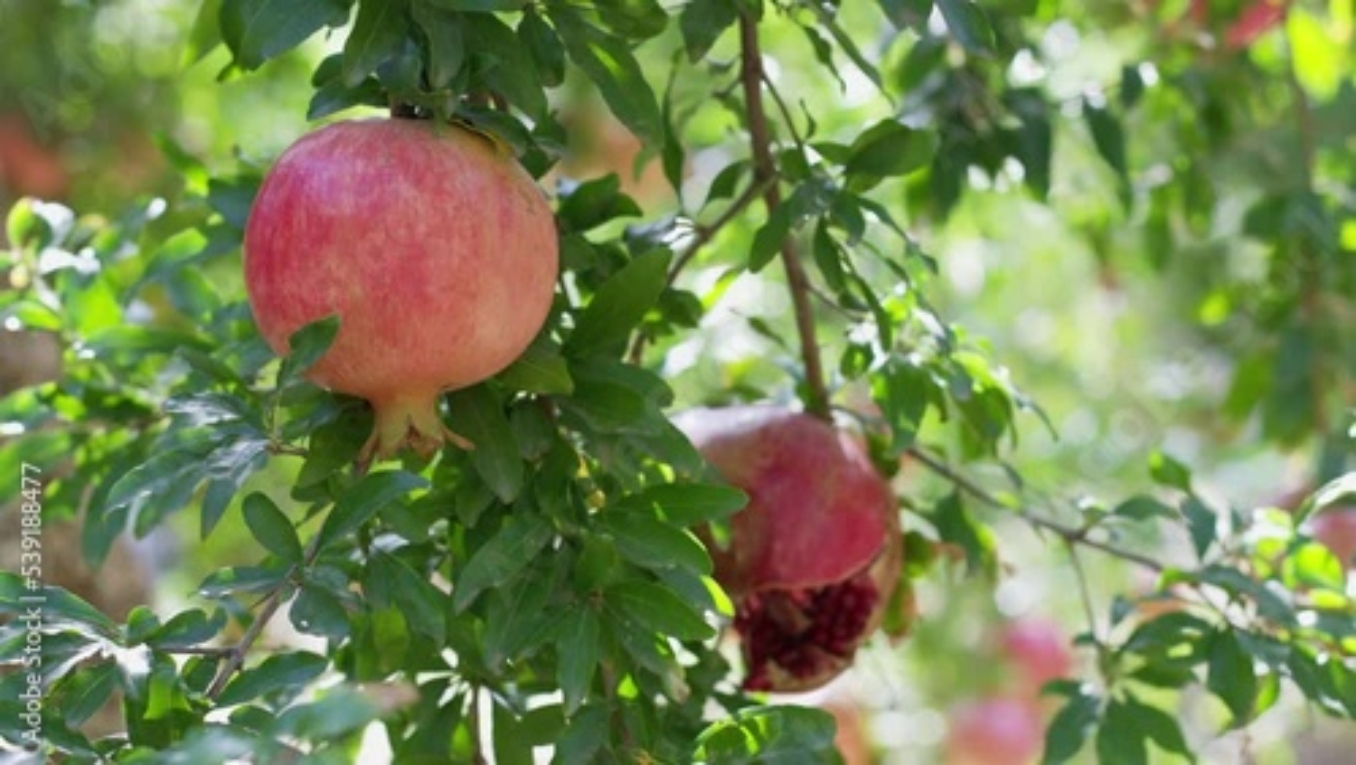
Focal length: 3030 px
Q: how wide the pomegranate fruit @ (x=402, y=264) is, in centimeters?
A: About 8.5 cm.
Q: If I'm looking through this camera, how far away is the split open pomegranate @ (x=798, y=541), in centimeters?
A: Close to 100.6 cm.
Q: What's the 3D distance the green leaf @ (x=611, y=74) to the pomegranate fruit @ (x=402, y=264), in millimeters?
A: approx 115 mm
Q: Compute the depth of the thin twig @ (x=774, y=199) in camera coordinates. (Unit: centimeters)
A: The thin twig @ (x=774, y=199) sits about 102.2 cm away.
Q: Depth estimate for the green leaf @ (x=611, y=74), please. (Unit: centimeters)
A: 90.7 cm.
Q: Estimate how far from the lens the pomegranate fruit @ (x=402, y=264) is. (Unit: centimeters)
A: Close to 82.7 cm.
